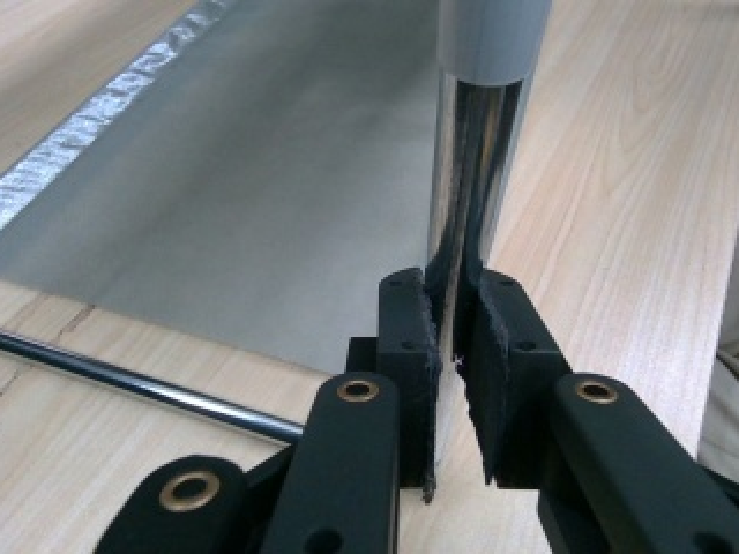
[request] Find the distance between point column 241, row 225 and the camera. Answer in a sentence.
[reply] Its depth is about 27.4 cm.
[request] Tell me the distance between the camera and point column 553, row 107. Answer in a sentence.
[reply] The camera is 32.3 cm from point column 553, row 107.
[request] Depth of the thin rail seen at column 109, row 377 from the viewer? Answer in a sentence.
[reply] It's about 22.5 cm away.
[request] I'm trying to tell which is farther from the camera, point column 506, row 121 or point column 35, row 35. Answer in a sentence.
[reply] I think point column 35, row 35.
[request] please estimate depth for point column 285, row 167
Tell me briefly.
[reply] Around 29.9 cm.
